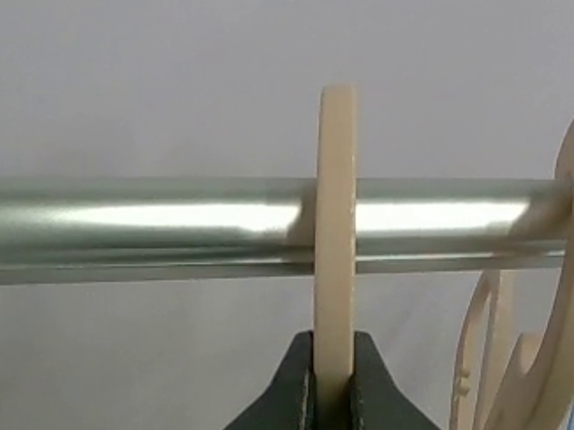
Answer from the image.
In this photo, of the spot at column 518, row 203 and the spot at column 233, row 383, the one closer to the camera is the spot at column 518, row 203.
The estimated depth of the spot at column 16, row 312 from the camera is 39.9 cm.
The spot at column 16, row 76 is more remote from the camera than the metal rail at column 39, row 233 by 21.4 cm.
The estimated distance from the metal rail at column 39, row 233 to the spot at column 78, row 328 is 31.2 cm.
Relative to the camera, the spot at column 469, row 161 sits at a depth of 42.8 cm.
